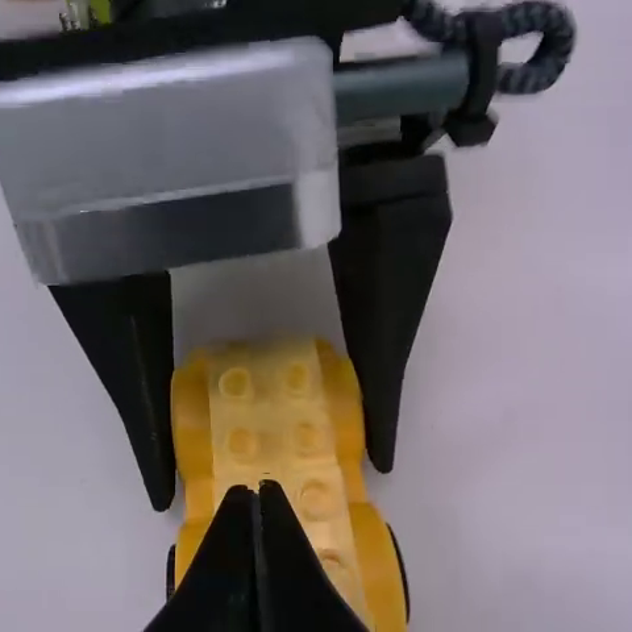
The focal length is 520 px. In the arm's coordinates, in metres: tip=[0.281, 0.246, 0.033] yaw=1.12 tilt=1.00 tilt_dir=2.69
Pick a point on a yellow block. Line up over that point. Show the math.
Yellow block: pixel (262, 411)
Going straight down, the gripper lands at: (258, 559)
Error right in the picture ≈ 0.003 m
Error up in the picture ≈ 0.031 m
Picture right, in the arm's axes = (cos(yaw), sin(yaw)) = (cos(1.12), sin(1.12)) = (0.436, 0.900)
Picture up, in the arm's axes = (-sin(yaw), cos(yaw)) = (-0.900, 0.436)
Move = error right · picture right + error up · picture up = 0.003 · (0.436, 0.900) + 0.031 · (-0.900, 0.436) = (-0.027, 0.016) m
Goal = tip + move = (0.281, 0.246) + (-0.027, 0.016) = (0.254, 0.262) m
Distance to move = √((-0.027)² + 0.016²) = 0.031 m
Lined up before moving (within 0.02 m)? 0.031 ≥ 0.02, so no
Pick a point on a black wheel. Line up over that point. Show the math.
Black wheel: pixel (404, 589)
Going straight down, the gripper lands at: (258, 559)
Error right in the picture ≈ 0.037 m
Error up in the picture ≈ -0.011 m
Picture right, in the arm's axes = (cos(yaw), sin(yaw)) = (cos(1.12), sin(1.12)) = (0.436, 0.900)
Picture up, in the arm's axes = (-sin(yaw), cos(yaw)) = (-0.900, 0.436)
Move = error right · picture right + error up · picture up = 0.037 · (0.436, 0.900) + (-0.011) · (-0.900, 0.436) = (0.026, 0.029) m
Goal = tip + move = (0.281, 0.246) + (0.026, 0.029) = (0.307, 0.275) m
Distance to move = √(0.026² + 0.029²) = 0.039 m
Lined up before moving (within 0.02 m)? 0.039 ≥ 0.02, so no
